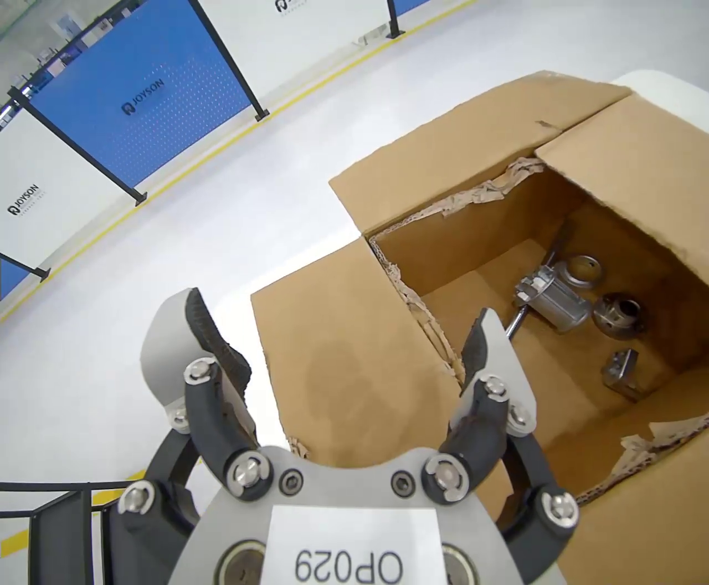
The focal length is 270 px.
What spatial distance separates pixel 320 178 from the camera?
5.337 ft

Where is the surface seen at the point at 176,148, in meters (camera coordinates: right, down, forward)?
(-1.482, -1.325, 2.258)

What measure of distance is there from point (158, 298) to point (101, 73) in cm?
170.6

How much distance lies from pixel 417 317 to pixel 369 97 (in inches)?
87.89

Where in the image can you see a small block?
[620, 368]

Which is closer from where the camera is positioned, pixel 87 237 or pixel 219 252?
pixel 219 252

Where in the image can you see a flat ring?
(580, 271)

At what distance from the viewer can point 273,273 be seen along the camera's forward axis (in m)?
1.407

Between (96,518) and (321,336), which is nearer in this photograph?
(321,336)

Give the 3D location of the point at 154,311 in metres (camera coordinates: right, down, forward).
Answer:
(-1.190, 0.081, 1.622)

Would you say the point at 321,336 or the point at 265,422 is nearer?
the point at 321,336

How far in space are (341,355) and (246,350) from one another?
1186 millimetres

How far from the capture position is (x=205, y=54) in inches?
73.29

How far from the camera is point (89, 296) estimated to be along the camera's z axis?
1.986 m

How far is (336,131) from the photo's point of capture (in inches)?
71.40

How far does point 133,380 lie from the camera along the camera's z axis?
4.665ft

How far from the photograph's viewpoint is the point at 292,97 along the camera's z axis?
229.5 centimetres

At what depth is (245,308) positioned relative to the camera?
1378 mm

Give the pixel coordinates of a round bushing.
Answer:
(617,316)

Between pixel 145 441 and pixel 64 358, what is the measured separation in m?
1.163
